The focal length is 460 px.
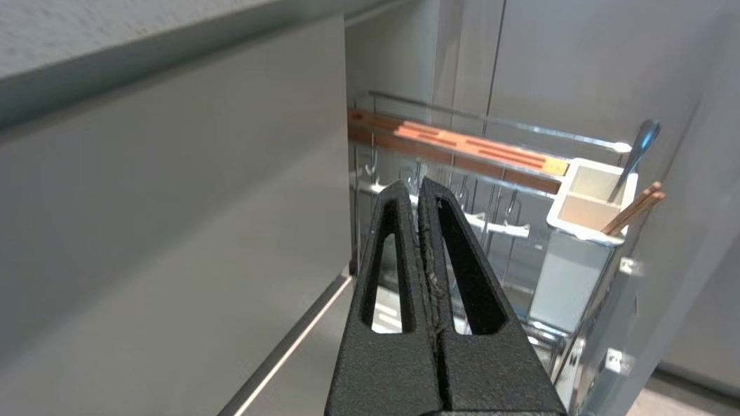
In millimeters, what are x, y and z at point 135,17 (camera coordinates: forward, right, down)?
(245, -126, -102)

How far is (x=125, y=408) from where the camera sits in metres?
0.351

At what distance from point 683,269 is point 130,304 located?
477 mm

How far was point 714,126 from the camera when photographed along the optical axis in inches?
19.52

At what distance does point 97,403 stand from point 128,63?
0.240m

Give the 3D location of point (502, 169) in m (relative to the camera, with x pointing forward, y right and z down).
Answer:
(0.610, 0.175, -0.052)

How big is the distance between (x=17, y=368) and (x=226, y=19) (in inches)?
10.46

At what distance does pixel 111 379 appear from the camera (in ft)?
1.083

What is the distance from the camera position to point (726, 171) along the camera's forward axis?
389 mm

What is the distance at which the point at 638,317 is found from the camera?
0.539 meters

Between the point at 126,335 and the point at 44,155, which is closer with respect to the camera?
the point at 44,155

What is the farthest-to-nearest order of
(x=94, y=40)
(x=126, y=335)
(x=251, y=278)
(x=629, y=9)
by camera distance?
(x=629, y=9)
(x=251, y=278)
(x=126, y=335)
(x=94, y=40)

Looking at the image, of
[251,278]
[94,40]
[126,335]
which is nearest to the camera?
[94,40]

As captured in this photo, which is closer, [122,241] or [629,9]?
[122,241]

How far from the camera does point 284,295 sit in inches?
20.25

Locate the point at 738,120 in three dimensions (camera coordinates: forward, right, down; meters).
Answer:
(0.409, 0.330, -0.078)

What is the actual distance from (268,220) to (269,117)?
10.3cm

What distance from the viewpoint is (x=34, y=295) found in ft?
0.862

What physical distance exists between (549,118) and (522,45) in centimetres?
12.8

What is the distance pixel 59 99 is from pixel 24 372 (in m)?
0.164

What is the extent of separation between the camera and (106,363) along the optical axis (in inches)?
12.69

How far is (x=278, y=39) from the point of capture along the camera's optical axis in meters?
0.383

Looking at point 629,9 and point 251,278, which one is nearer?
point 251,278
